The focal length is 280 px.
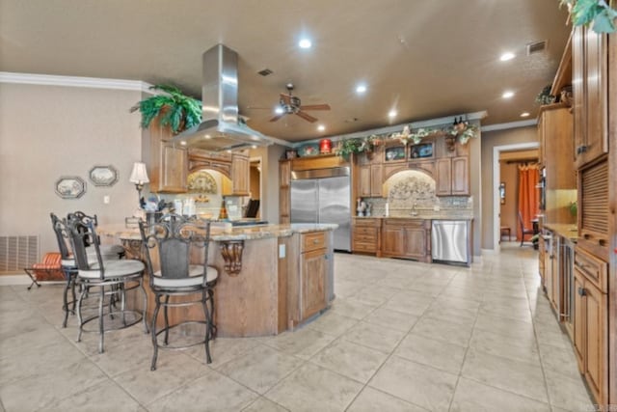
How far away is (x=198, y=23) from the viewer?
9.53 ft

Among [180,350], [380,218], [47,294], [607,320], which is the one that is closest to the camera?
[607,320]

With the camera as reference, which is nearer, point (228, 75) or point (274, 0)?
point (274, 0)

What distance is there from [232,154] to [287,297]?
390 centimetres

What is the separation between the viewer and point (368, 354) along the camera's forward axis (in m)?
2.12

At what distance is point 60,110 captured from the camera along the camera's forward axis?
4133 millimetres

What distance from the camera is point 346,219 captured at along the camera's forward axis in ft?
21.7

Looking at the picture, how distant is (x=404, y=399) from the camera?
1627mm

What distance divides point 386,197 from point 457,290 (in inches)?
129

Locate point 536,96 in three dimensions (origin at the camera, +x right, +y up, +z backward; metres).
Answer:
(3.82, 1.84, -4.72)

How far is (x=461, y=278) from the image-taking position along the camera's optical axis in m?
4.34

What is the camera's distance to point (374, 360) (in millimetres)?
2045

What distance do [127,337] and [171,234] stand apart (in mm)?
1196

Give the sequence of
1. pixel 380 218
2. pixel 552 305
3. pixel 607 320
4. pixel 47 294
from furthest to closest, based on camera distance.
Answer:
pixel 380 218 → pixel 47 294 → pixel 552 305 → pixel 607 320

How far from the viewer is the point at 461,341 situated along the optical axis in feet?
7.64

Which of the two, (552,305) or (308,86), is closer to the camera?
(552,305)

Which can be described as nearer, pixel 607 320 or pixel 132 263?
pixel 607 320

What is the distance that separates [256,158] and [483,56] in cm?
599

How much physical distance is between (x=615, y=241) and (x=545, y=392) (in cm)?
102

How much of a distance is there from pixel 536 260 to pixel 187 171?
710 centimetres

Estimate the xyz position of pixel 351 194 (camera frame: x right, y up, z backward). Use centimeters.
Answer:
(101, 27, -663)

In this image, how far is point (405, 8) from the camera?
266 centimetres

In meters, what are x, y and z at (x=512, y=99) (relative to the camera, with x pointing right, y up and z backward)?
(3.56, 1.85, -4.92)
